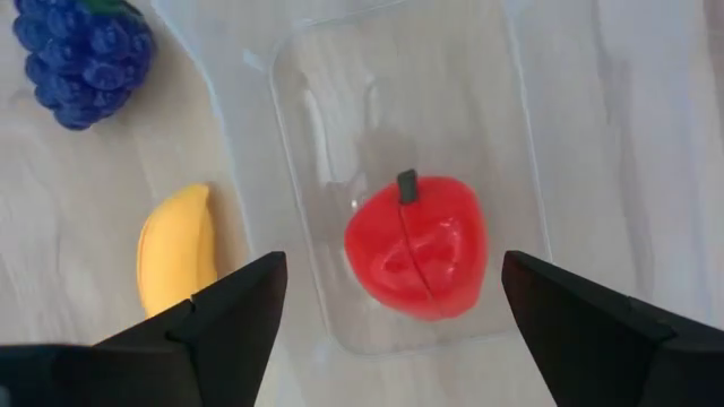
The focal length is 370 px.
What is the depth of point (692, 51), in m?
0.167
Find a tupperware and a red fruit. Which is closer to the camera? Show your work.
Tupperware: pixel (293, 113), depth ≈ 18.1 cm
Red fruit: pixel (417, 245), depth ≈ 12.8 cm
Depths: 12.8 < 18.1
Answer: red fruit
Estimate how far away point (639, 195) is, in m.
0.175
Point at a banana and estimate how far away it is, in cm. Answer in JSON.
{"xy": [177, 245], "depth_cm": 16.0}
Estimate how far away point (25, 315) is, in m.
0.203
